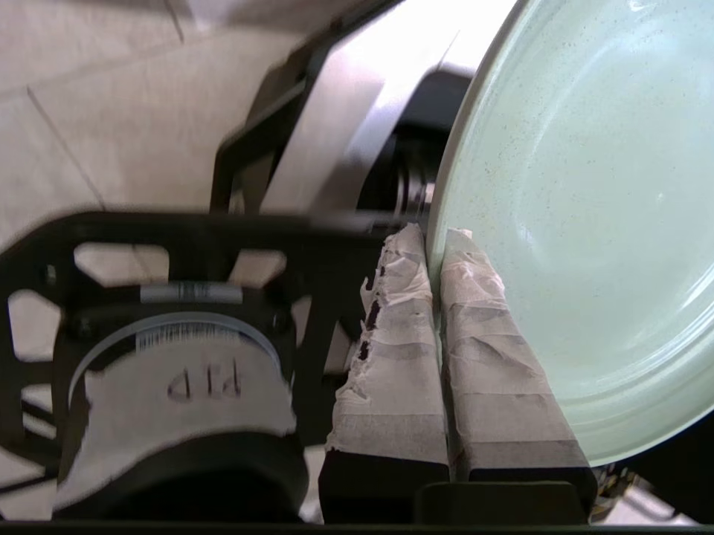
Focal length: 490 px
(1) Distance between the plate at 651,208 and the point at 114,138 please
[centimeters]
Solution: around 62.3 cm
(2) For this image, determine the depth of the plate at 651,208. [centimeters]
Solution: around 19.2 cm
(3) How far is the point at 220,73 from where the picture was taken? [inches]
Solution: around 24.5 in
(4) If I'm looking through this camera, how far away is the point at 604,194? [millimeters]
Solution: around 181 mm
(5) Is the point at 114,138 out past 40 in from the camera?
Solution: nope
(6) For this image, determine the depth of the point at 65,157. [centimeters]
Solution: around 62.2 cm
